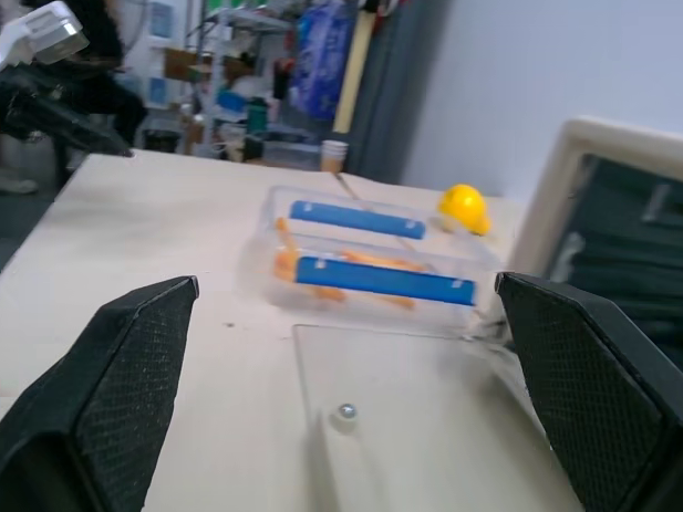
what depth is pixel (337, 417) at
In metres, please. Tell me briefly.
Estimated at 0.249 metres.
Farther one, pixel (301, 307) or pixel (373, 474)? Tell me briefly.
Pixel (301, 307) is the more distant one.
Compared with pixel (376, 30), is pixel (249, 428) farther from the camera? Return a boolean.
false
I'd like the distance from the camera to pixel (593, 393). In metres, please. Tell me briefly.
Roughly 0.068 metres.
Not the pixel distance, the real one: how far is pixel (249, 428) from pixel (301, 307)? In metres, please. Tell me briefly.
About 0.133 metres.
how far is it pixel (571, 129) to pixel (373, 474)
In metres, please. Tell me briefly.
About 0.221 metres, straight-line.
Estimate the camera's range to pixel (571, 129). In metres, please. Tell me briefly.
The camera is 0.254 metres from pixel (571, 129).
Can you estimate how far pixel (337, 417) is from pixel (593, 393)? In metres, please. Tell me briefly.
It's about 0.199 metres.
